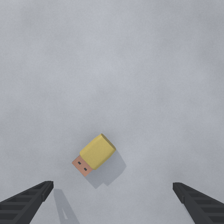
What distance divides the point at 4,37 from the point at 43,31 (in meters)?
0.029

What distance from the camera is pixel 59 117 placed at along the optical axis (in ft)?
0.427

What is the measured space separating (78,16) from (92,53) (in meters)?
0.028

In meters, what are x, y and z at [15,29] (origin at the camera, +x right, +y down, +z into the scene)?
(-0.069, -0.060, 0.126)

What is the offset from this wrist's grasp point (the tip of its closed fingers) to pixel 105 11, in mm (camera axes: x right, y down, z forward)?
(-6, -125, -6)

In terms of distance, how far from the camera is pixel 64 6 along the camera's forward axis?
0.124 meters

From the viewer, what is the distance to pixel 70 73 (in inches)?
5.01

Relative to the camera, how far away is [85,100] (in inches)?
5.07

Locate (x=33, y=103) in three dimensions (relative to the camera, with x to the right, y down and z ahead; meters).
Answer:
(-0.058, -0.006, 0.130)

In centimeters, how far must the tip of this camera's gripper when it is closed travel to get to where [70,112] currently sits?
6.2

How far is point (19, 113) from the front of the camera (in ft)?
0.428

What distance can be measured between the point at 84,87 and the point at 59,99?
0.069ft

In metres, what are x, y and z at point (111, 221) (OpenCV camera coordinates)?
(0.000, 0.084, 0.136)

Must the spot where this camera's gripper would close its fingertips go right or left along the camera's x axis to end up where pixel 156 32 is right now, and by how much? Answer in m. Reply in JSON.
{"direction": "right", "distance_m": 0.031}

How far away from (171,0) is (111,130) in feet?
0.332

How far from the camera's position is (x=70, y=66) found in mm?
127

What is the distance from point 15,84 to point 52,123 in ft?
0.129

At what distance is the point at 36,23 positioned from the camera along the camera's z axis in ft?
0.410

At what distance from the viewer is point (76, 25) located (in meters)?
0.125

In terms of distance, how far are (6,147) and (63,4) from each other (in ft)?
0.371

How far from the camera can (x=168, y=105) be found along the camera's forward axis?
12.8 centimetres
